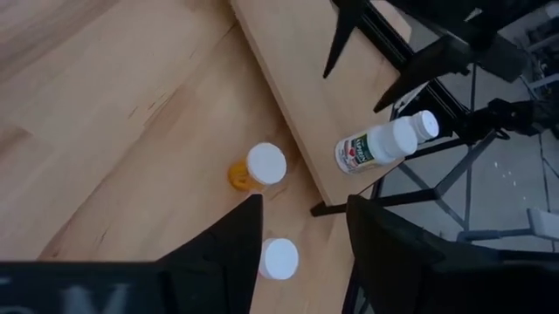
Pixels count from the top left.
[INFO] the surface at [48, 109] observed depth: 263 mm
[INFO] lens-to-surface at [189, 23] distance: 372 mm
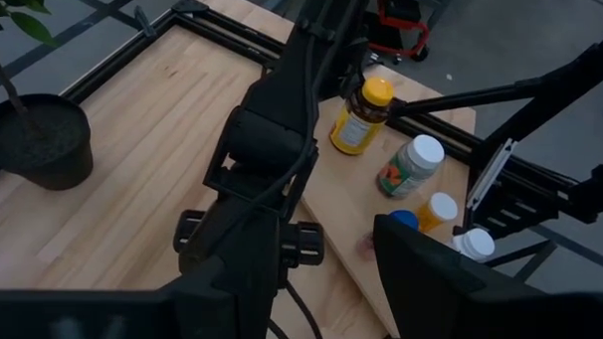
[INFO] the surface at [365, 190] observed depth: 550 mm
[INFO] lens-to-surface at [487, 108] distance: 2061 mm
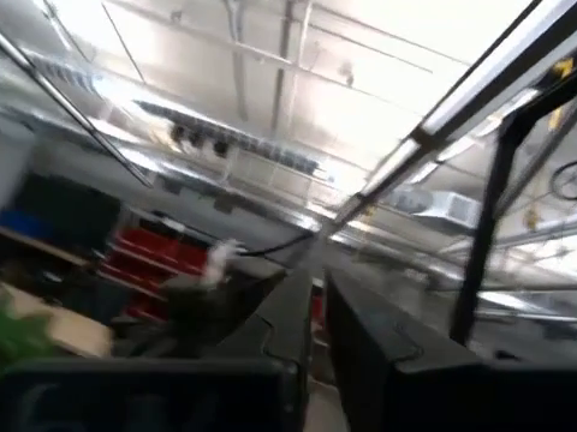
[INFO] the surface at [473, 168] observed depth: 3668 mm
[INFO] lens-to-surface at [487, 147] distance: 3036 mm
